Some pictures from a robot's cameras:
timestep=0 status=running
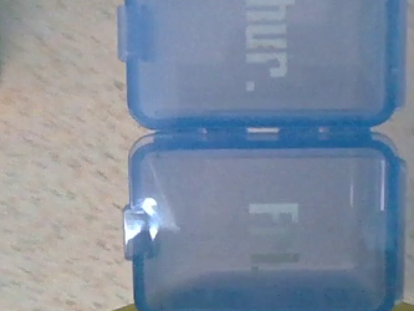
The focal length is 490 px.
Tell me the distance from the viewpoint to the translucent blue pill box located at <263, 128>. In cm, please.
6.8 cm

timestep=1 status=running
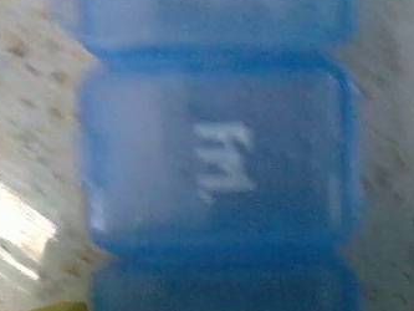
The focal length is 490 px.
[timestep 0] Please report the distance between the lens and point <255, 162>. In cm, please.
6.8 cm

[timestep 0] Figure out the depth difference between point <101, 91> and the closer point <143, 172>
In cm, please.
19.2 cm

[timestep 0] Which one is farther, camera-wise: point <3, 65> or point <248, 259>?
Point <3, 65>

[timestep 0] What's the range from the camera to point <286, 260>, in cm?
6.8 cm

